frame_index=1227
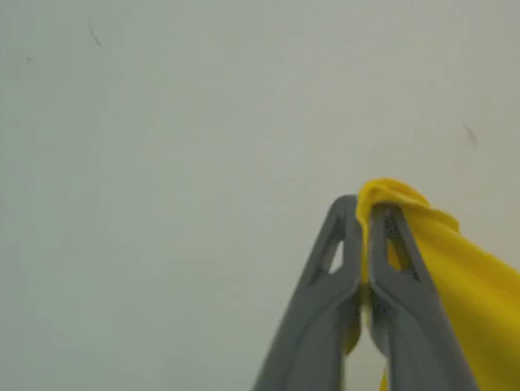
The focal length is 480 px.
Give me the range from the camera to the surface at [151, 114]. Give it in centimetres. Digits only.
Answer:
26.6
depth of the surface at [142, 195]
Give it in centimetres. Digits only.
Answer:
27.6
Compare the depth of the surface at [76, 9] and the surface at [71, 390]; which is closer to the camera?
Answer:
surface at [76, 9]
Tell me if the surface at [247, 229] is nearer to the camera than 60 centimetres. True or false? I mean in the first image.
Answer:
true
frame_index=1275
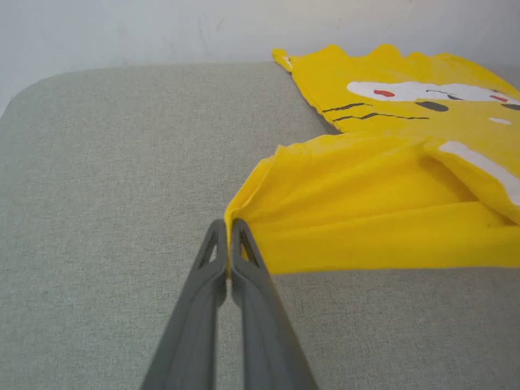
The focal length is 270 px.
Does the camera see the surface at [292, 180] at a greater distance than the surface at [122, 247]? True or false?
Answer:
false
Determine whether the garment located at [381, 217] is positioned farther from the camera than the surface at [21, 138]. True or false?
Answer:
false
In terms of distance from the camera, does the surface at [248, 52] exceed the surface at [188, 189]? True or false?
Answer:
true
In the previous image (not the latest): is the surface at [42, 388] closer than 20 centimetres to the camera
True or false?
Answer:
false
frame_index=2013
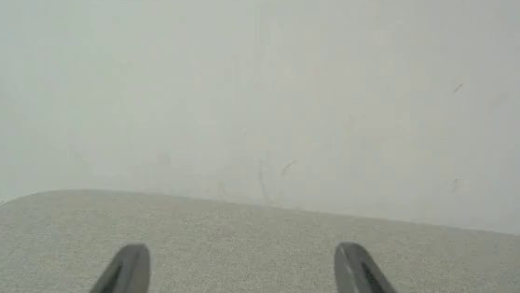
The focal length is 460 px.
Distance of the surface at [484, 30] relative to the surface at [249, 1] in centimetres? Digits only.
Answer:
28.2
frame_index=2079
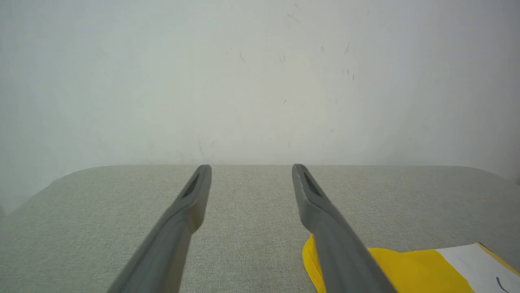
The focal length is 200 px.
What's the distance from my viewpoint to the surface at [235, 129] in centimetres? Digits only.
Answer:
58.5
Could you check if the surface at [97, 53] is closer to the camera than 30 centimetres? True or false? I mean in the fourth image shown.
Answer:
false
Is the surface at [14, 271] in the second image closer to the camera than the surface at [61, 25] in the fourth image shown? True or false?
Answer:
true
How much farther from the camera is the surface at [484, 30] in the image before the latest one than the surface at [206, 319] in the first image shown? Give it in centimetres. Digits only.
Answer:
26.6
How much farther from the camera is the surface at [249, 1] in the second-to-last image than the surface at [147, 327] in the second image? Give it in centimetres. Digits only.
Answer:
37.8
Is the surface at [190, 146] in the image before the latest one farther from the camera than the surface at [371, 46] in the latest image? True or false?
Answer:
true
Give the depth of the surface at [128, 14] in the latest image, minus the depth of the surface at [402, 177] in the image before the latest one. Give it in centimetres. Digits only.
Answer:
-19.8
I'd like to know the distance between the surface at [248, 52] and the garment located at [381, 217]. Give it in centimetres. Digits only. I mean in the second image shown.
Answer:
51.1
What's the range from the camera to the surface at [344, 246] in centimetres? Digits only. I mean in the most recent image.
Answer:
6.1
